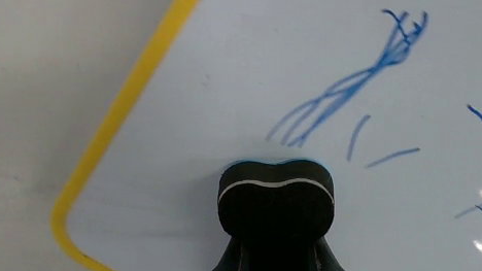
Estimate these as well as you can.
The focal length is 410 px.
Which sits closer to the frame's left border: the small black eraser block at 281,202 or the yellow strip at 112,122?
the yellow strip
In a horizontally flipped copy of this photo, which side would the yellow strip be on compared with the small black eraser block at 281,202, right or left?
right
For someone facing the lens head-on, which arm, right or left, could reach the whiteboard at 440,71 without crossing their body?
left
